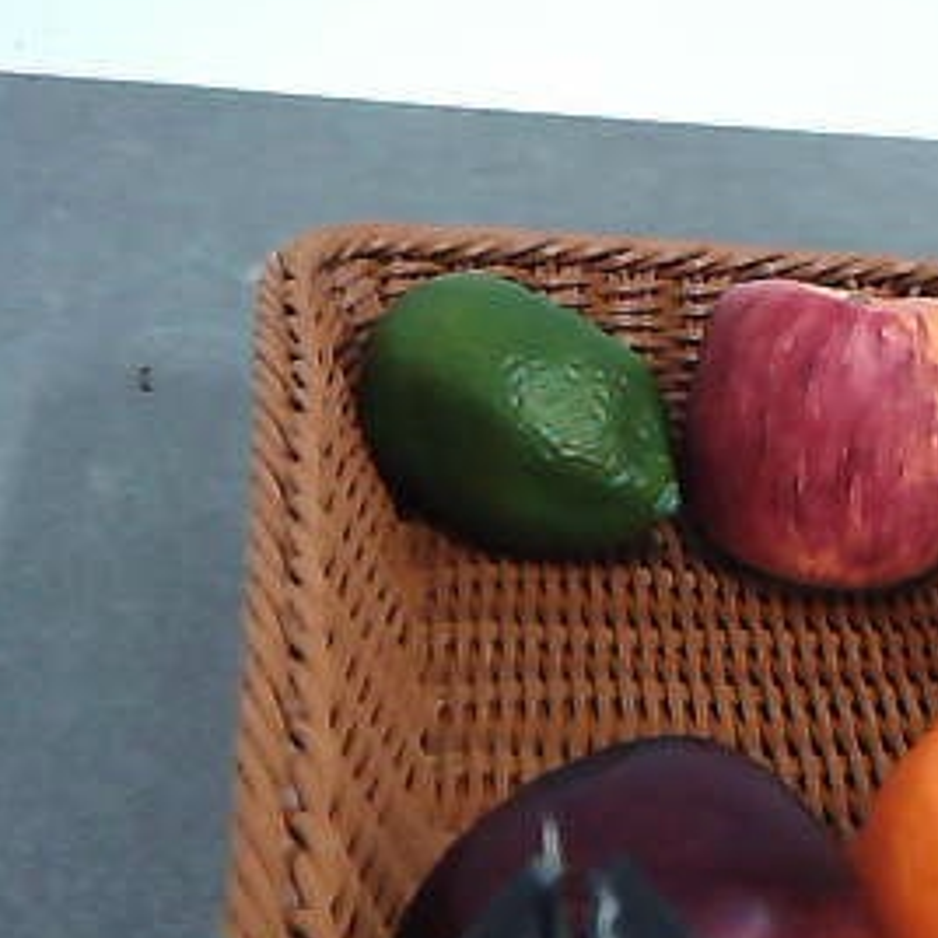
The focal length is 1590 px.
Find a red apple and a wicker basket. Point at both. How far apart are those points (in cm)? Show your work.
Red apple: pixel (838, 407), depth ≈ 34.0 cm
Wicker basket: pixel (418, 670), depth ≈ 33.1 cm
Gap across the image ≈ 10.5 cm
Depth gap = 34.0 − 33.1 = 0.9 cm
Distance = √(gap across the image² + depth gap²) = √(10.5² + 0.9²) = 10.5 cm
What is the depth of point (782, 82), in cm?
73.2
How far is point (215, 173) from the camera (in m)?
0.606
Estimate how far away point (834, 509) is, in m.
0.346
